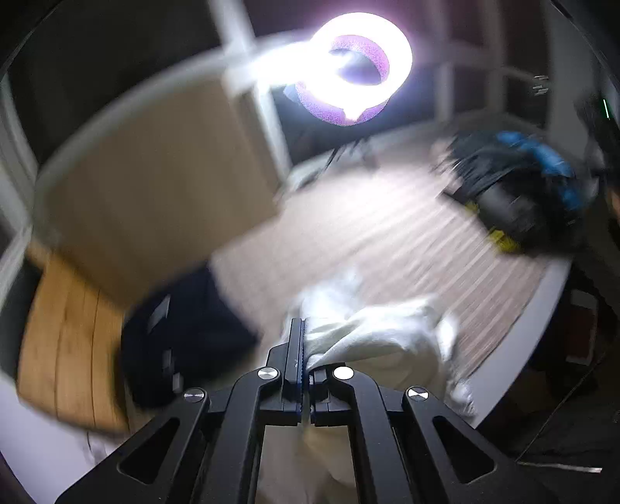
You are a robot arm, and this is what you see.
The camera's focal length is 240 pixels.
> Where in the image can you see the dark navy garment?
(181,337)
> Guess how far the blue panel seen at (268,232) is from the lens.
This photo doesn't show any blue panel.
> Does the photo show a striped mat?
Yes.
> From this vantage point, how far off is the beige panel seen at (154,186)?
0.400 m.
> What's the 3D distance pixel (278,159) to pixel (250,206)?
0.163 m.
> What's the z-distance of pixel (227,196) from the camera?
0.494 m.
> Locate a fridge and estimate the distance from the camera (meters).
I don't see any fridge in this image.
